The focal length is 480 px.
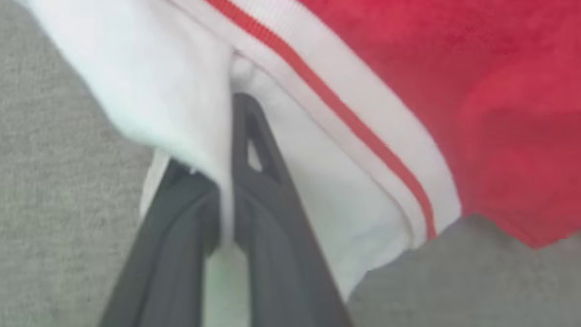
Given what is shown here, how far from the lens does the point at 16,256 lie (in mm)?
175

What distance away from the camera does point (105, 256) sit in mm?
178

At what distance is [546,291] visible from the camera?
0.19m

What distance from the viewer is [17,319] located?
172 millimetres

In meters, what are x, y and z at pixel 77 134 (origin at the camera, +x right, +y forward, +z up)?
(-0.085, 0.186, 0.011)

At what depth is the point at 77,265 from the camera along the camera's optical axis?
17.7cm

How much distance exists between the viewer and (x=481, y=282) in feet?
0.62

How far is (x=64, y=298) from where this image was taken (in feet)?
0.57

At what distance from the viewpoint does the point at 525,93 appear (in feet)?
0.49

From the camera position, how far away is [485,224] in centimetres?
19.3
